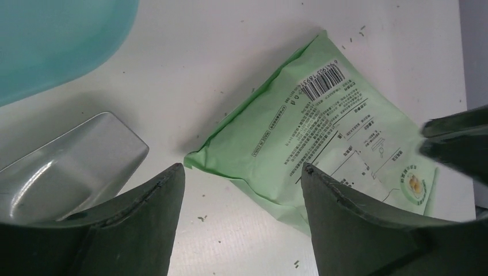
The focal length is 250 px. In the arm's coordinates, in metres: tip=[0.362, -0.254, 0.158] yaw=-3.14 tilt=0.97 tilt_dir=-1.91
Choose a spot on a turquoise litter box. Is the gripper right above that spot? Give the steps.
Turquoise litter box: pixel (63, 34)
Where the gripper would land: (191, 156)
Error right in the image ≈ -0.118 m
Error up in the image ≈ 0.117 m
Image right, in the arm's axes = (cos(yaw), sin(yaw)) = (cos(-3.14), sin(-3.14)) = (-1.000, -0.002)
Image up, in the arm's axes = (-sin(yaw), cos(yaw)) = (0.002, -1.000)
Move = error right × image right + error up × image up = -0.118 × (-1.000, -0.002) + 0.117 × (0.002, -1.000) = (0.118, -0.117) m
New position = tip + move = (0.362, -0.254) + (0.118, -0.117) = (0.480, -0.371) m
Distance to move = √(0.118² + (-0.117)²) = 0.166 m
Lined up (within 0.02 m)? 0.166 ≥ 0.02, so no
